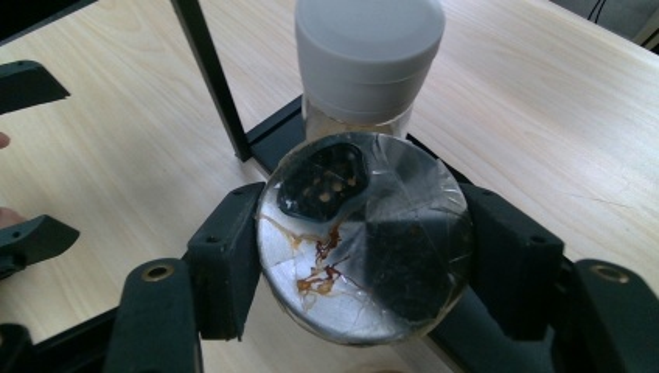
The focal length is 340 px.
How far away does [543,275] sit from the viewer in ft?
0.23

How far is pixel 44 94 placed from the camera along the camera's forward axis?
6.70 inches

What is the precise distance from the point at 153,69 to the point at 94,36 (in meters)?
0.08

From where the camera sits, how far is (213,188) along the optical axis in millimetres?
238

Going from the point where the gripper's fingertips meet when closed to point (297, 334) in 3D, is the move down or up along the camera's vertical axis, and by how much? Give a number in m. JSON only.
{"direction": "down", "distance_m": 0.081}

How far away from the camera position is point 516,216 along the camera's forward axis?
0.258ft

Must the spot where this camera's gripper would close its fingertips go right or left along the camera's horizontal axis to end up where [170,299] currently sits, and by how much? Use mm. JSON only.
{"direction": "left", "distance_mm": 36}

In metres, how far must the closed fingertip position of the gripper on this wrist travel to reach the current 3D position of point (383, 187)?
0.03

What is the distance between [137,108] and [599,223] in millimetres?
352

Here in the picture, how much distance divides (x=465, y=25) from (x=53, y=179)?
36.9cm

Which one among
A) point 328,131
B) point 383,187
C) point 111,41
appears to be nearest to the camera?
point 383,187

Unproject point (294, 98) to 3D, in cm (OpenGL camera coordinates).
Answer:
(-2.8, 7.1, -27.5)

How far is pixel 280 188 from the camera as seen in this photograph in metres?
0.08

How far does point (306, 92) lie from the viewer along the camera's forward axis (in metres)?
0.13

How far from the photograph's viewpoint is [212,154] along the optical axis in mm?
251

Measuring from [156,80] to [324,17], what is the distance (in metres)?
0.23

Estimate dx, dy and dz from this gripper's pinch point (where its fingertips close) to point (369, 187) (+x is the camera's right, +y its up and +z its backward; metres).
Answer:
(0.001, 0.006, 0.030)

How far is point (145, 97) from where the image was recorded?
275mm

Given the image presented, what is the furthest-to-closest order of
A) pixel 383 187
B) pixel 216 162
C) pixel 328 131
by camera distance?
1. pixel 216 162
2. pixel 328 131
3. pixel 383 187

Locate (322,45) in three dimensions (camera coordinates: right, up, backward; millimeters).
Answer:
(-2, 44, -107)

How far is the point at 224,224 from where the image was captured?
7.6cm

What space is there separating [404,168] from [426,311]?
34 mm

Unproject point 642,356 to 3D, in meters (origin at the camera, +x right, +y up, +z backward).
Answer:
(0.043, -0.023, -0.047)

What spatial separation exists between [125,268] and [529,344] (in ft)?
0.80

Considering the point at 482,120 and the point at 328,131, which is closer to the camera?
the point at 328,131

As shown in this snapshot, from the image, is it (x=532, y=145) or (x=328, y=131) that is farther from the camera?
(x=532, y=145)

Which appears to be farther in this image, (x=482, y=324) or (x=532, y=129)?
(x=532, y=129)
